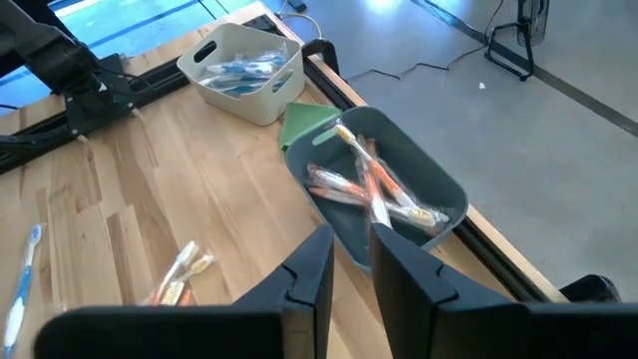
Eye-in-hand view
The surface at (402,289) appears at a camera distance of 2.9 inches.
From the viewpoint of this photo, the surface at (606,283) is 12.2 inches away.
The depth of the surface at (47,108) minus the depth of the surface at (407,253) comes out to 23.1 inches.
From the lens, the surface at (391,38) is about 78.5 inches away.
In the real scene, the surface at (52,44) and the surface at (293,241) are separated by 19.8 inches, point to point.
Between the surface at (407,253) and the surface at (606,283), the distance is 13.9 inches.
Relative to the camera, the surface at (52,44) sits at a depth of 20.1 inches.
